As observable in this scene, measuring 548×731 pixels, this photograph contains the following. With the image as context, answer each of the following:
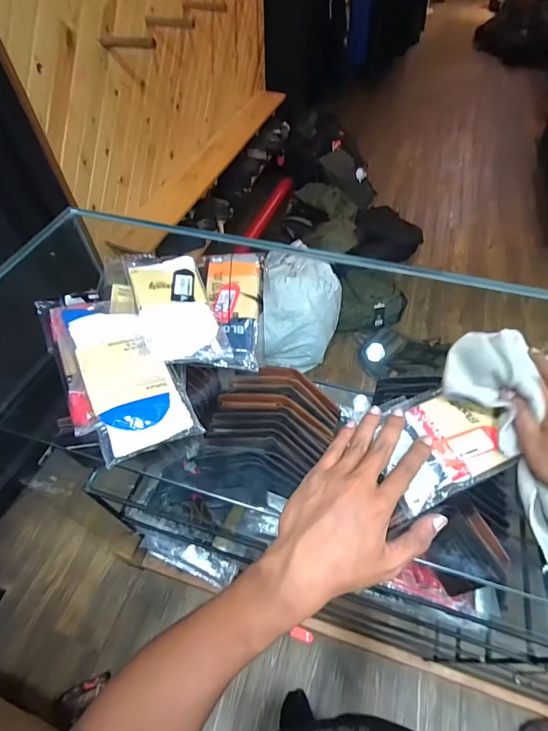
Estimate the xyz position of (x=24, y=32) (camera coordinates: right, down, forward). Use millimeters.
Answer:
(-669, -893, 1022)

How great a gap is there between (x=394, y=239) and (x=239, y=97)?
117.9 cm

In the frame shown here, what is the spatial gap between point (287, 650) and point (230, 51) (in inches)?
103.56

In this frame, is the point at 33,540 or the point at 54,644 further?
the point at 33,540

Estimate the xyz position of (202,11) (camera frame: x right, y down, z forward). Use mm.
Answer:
(-312, -1534, 1655)

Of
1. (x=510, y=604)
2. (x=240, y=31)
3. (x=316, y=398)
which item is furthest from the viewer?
(x=240, y=31)

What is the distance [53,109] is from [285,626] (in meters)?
1.465

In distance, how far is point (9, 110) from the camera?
3.389 ft

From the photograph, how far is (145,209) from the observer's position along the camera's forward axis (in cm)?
168.4

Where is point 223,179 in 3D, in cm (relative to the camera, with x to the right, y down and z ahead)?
(-25.8, -95.9, 196.9)

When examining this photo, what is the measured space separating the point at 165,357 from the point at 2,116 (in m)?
1.078

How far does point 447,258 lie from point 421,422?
87.43 inches

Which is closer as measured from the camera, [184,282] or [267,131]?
[184,282]

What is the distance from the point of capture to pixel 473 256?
238.0 cm

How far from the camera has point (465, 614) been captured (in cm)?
63.5

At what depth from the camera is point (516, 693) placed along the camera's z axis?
108.1 cm

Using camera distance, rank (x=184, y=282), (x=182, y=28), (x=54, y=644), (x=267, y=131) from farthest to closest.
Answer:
(x=267, y=131)
(x=182, y=28)
(x=54, y=644)
(x=184, y=282)

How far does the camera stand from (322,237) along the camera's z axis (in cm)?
184.8

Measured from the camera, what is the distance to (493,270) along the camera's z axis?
7.651 ft

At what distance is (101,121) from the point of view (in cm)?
132.6

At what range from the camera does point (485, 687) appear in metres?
1.097

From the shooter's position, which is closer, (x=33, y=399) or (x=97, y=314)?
(x=97, y=314)

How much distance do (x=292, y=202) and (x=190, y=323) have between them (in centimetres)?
216.9
